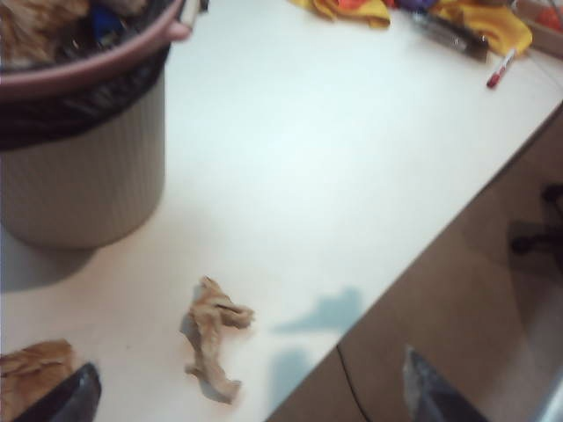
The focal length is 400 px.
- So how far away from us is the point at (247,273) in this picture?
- Its depth is about 0.470 m.
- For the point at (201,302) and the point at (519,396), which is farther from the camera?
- I'd go with the point at (519,396).
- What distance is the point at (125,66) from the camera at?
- The point at (125,66) sits about 0.257 m away.
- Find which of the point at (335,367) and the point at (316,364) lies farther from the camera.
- The more distant is the point at (335,367).
